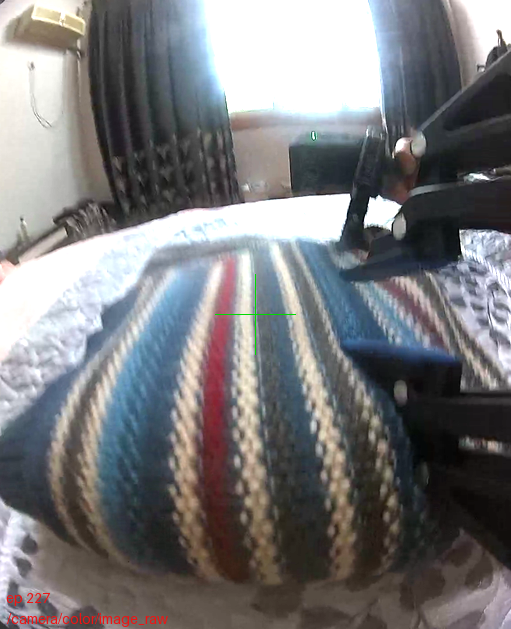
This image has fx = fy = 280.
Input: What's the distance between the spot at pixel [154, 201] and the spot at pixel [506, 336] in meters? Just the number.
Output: 2.46
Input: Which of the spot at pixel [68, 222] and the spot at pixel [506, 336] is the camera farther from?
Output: spot at pixel [68, 222]
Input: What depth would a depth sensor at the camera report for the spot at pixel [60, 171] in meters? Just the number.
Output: 1.57
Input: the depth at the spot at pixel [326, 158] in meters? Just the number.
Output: 0.25
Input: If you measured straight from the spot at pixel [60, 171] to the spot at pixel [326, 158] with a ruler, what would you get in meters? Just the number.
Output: 2.32
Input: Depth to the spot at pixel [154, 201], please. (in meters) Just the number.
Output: 2.13
